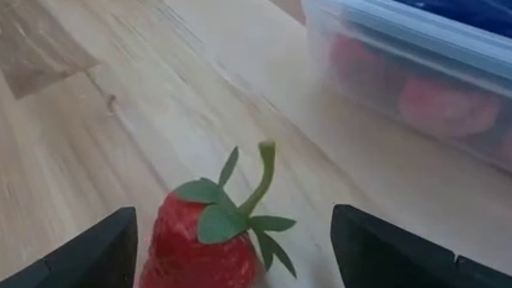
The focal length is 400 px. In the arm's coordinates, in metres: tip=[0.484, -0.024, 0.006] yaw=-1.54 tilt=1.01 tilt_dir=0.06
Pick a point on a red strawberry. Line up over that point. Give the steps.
Red strawberry: pixel (205, 251)
Going straight down, the gripper lands at: (235, 220)
Error right in the image ≈ -0.008 m
Error up in the image ≈ -0.010 m
Image right, in the arm's axes = (cos(yaw), sin(yaw)) = (cos(-1.54), sin(-1.54)) = (0.031, -1.000)
Image up, in the arm's axes = (-sin(yaw), cos(yaw)) = (1.000, 0.031)
Move = error right · image right + error up · image up = -0.008 · (0.031, -1.000) + (-0.010) · (1.000, 0.031) = (-0.010, 0.008) m
Goal = tip + move = (0.484, -0.024) + (-0.010, 0.008) = (0.474, -0.016) m
Length of the move = √((-0.010)² + 0.008²) = 0.013 m
Lined up before moving (within 0.02 m)? 0.013 < 0.02, so yes
